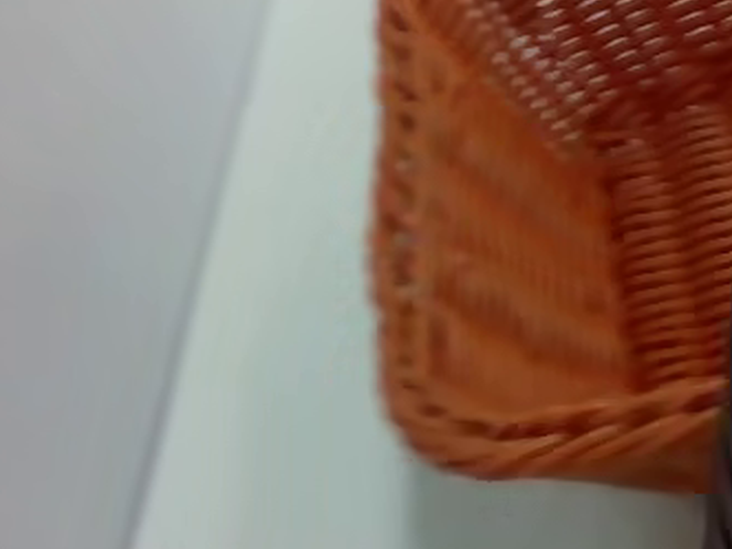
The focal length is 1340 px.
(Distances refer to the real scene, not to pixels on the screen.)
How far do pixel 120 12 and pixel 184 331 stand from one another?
129 millimetres

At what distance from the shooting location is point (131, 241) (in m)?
0.532

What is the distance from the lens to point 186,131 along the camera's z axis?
22.56 inches

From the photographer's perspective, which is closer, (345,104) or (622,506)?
(622,506)

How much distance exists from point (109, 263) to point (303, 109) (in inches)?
4.59

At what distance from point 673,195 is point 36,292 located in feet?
0.740

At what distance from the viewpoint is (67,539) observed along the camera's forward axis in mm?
475

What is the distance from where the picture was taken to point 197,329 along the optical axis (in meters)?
0.543

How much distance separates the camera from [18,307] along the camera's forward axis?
47.6cm

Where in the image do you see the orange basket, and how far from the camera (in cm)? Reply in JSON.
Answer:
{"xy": [669, 113], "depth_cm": 47.4}

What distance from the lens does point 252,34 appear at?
2.039 feet

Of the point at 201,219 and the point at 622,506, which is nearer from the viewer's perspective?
the point at 622,506

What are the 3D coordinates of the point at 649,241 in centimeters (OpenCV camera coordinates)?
(9.5, -1.1, 44.9)

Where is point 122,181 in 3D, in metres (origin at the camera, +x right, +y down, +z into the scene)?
(-0.095, -0.036, 0.534)

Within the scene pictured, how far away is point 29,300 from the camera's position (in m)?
0.482

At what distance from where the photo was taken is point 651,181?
0.463m

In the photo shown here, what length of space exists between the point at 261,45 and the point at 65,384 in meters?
0.206
